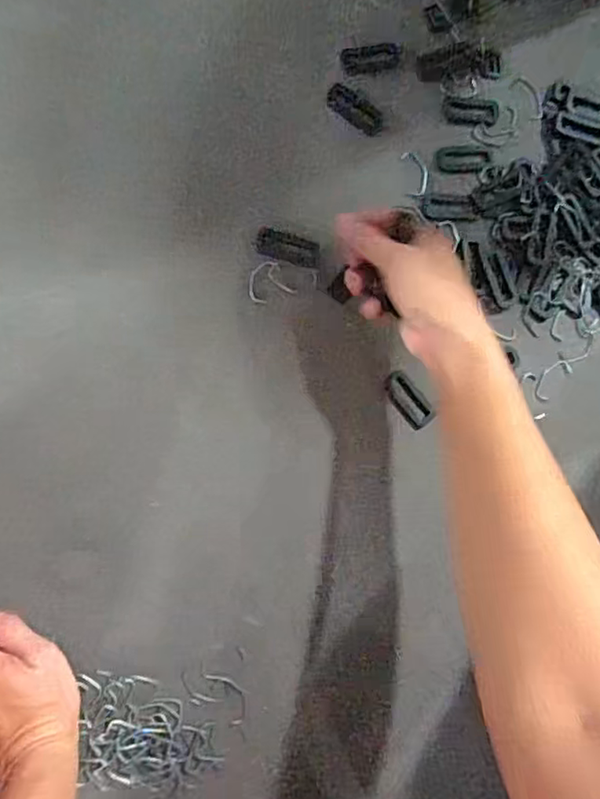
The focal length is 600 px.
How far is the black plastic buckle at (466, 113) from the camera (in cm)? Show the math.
Opposite edges: (441, 110), (499, 114)
Real span ≈ 4.9 cm
Span in pixels = √((499 - 441)² + (114 - 110)²) = 58 px
Distance = focal length · real span / span in pixels = 600 · 4.9 / 58 = 50.7 cm
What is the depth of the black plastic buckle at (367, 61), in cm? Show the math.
Opposite edges: (340, 63), (402, 54)
Real span ≈ 5.3 cm
Span in pixels = √((402 - 340)² + (63 - 54)²) = 63 px
Distance = focal length · real span / span in pixels = 600 · 5.3 / 63 = 50.5 cm
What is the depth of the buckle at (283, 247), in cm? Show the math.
Opposite edges: (255, 239), (320, 256)
Real span ≈ 5.3 cm
Span in pixels = √((320 - 255)² + (256 - 239)²) = 67 px
Distance = focal length · real span / span in pixels = 600 · 5.3 / 67 = 47.5 cm
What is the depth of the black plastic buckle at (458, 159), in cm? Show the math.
Opposite edges: (433, 160), (491, 159)
Real span ≈ 4.9 cm
Span in pixels = √((491 - 433)² + (160 - 159)²) = 58 px
Distance = focal length · real span / span in pixels = 600 · 4.9 / 58 = 50.7 cm
